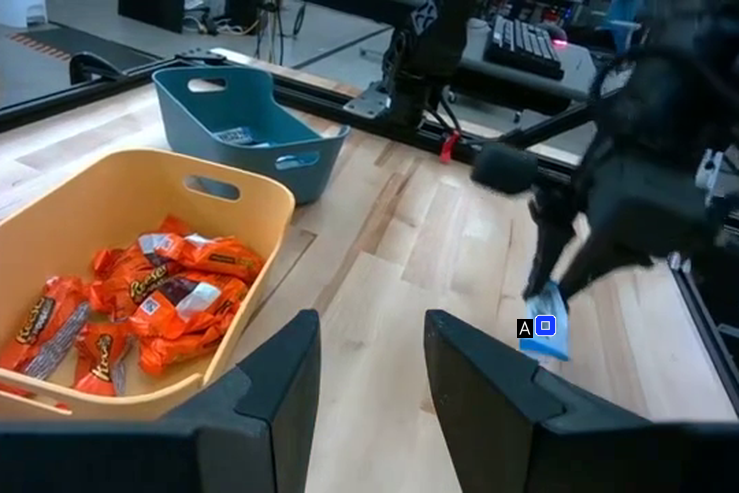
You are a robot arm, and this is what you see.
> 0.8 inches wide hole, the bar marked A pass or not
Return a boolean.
false
